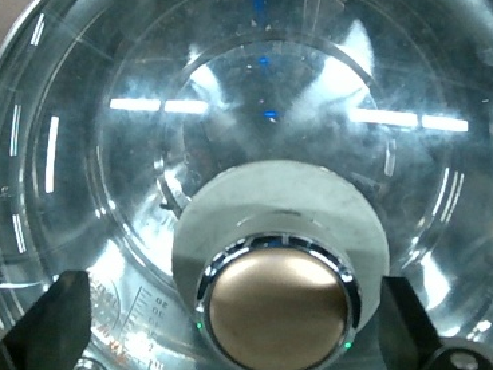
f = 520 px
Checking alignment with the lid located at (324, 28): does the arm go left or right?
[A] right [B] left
A
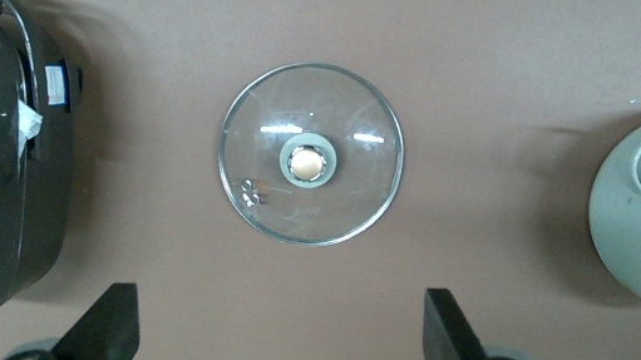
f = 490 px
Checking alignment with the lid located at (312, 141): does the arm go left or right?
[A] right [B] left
A
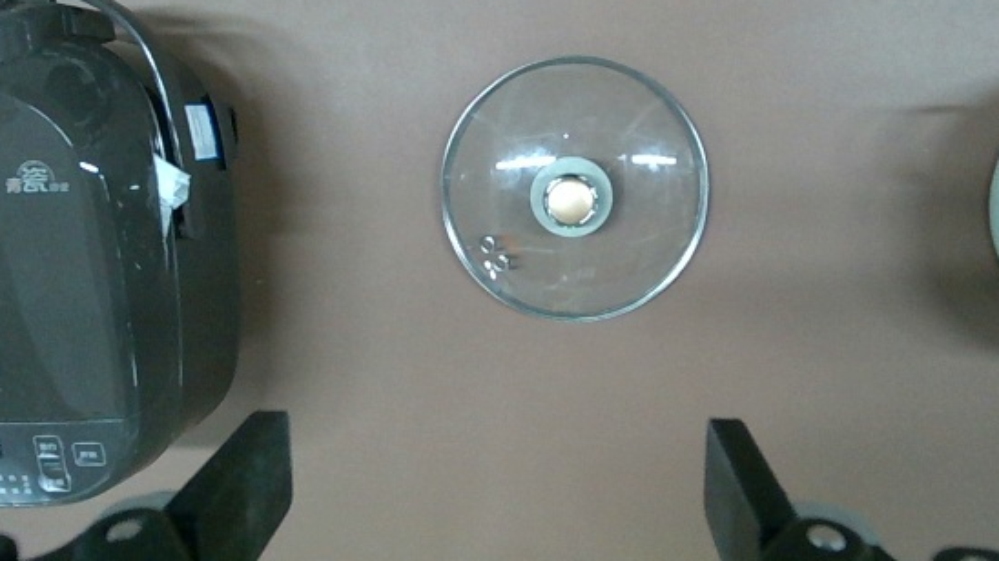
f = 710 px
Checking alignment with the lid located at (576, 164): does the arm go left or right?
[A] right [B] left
A
